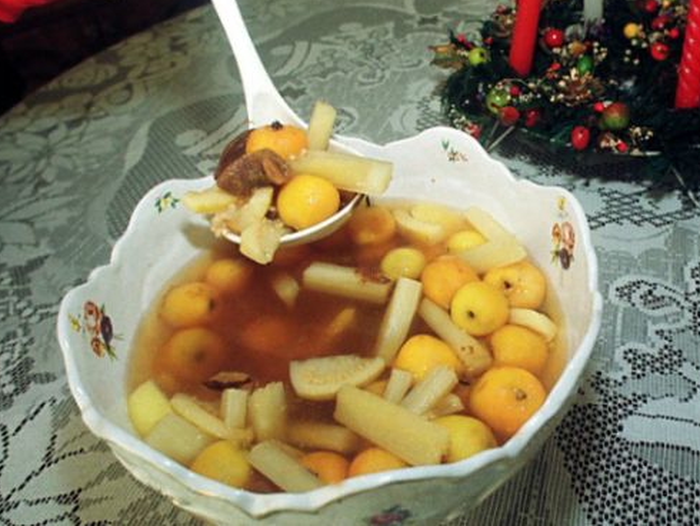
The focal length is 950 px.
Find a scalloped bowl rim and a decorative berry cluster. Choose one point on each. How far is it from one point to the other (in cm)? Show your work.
Scalloped bowl rim: pixel (362, 482), depth ≈ 42.0 cm
Decorative berry cluster: pixel (635, 86), depth ≈ 74.7 cm
Offset across the image ≈ 30.1 cm
Depth offset = 74.7 − 42.0 = 32.7 cm
Distance = √(offset across the image² + depth offset²) = √(30.1² + 32.7²) = 44.4 cm
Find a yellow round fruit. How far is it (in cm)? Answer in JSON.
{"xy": [506, 399], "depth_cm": 49.7}
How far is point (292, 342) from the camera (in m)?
0.587
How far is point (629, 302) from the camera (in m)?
0.618
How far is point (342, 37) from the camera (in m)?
0.965
